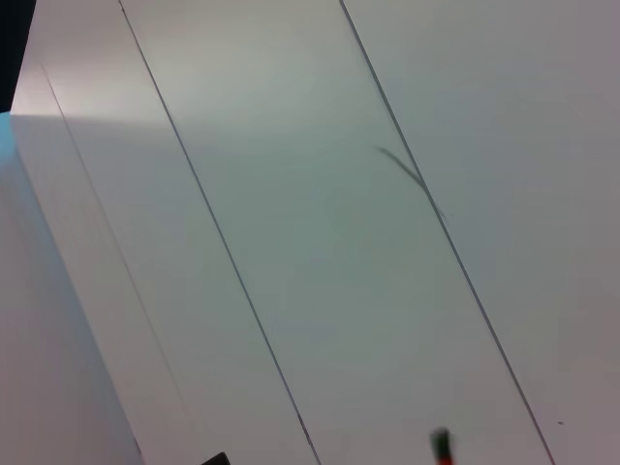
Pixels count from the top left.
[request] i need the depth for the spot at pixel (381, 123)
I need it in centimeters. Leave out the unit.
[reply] 44.4
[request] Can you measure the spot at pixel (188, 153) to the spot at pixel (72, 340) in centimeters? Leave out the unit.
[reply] 48.1
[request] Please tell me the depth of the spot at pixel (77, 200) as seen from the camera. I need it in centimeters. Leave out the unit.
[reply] 79.4
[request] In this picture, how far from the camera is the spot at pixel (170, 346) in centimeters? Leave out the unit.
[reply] 73.6
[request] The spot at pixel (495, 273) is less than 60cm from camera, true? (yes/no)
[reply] Yes.
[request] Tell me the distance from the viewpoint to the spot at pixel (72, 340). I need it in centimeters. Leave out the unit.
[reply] 93.5
